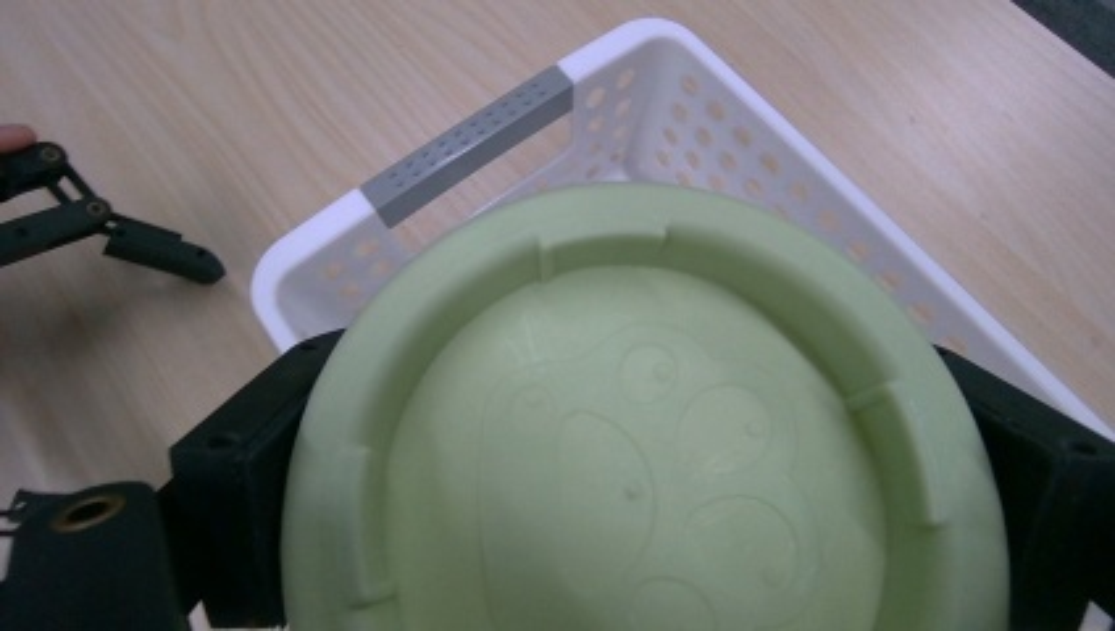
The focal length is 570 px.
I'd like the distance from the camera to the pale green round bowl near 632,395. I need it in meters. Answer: 0.073 m
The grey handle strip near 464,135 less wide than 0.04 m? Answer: yes
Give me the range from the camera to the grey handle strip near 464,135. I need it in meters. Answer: 0.188 m
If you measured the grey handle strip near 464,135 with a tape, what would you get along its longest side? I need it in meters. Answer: 0.078 m
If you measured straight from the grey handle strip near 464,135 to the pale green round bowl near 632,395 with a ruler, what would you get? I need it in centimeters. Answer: 14.1 cm
